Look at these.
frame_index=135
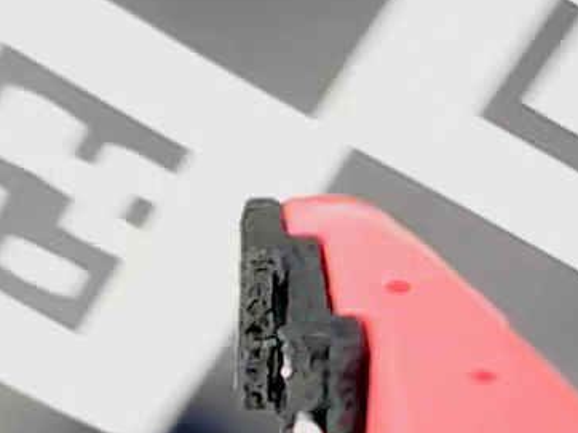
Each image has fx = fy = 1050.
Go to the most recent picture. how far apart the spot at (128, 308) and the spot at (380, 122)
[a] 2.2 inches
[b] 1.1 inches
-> a
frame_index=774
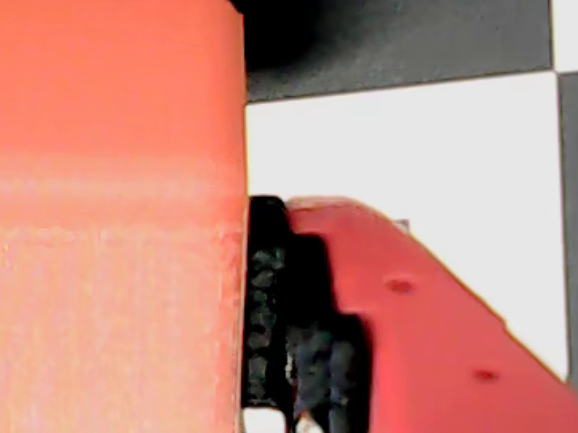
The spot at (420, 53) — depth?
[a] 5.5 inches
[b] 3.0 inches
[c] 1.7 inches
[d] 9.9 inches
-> b
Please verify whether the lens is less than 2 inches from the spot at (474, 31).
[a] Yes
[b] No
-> b
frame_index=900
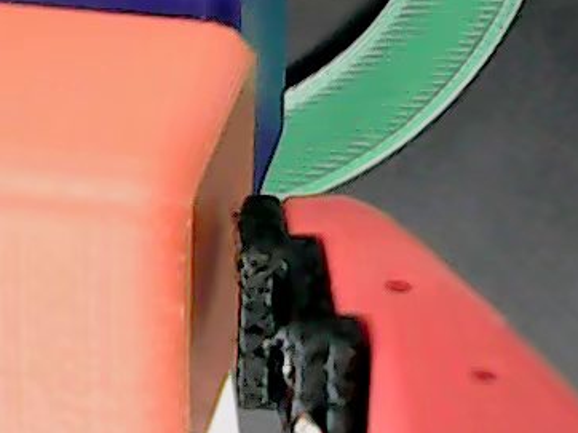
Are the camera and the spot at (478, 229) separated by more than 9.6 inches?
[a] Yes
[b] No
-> b
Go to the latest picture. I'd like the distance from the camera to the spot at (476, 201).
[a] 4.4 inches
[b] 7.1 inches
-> a
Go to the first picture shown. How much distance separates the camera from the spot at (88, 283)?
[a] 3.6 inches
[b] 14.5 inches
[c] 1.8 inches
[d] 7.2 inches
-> d
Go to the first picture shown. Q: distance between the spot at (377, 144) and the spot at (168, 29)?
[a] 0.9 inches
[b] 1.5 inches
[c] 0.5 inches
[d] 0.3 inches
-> b
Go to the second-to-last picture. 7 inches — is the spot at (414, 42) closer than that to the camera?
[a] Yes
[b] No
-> a
